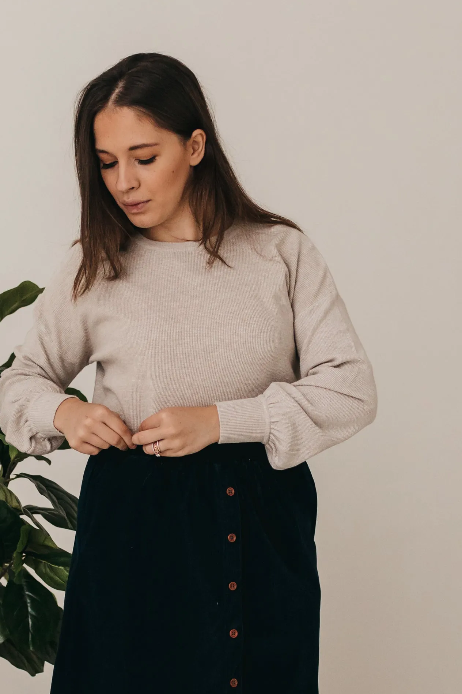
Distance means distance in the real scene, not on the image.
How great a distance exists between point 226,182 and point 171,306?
170 millimetres

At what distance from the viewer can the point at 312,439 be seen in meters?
1.62

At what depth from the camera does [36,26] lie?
2.90 meters

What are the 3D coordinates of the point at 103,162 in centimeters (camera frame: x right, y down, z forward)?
(-16, -23, 170)

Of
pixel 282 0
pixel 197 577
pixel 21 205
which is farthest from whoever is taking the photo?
pixel 282 0

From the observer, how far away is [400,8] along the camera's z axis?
3794 millimetres

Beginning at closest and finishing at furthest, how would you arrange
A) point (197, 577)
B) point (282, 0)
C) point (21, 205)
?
point (197, 577) < point (21, 205) < point (282, 0)

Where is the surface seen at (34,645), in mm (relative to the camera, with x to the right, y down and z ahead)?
(-267, 406, 1853)

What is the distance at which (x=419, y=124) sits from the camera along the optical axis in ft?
12.6

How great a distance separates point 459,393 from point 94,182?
2409 mm

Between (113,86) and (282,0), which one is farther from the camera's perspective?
(282,0)

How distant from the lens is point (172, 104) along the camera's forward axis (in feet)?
5.48

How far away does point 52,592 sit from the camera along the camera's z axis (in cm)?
229

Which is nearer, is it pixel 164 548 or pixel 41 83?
pixel 164 548

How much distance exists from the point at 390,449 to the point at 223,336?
210 centimetres

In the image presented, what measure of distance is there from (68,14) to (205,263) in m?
1.43

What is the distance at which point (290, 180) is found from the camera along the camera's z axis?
3474 millimetres

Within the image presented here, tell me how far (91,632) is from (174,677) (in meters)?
0.12

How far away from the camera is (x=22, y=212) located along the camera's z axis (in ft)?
9.42

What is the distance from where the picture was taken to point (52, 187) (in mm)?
2928

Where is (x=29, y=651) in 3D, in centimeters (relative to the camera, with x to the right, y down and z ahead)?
(-28, 42, 188)

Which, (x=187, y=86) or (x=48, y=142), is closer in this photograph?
(x=187, y=86)

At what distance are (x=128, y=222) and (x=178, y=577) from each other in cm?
45
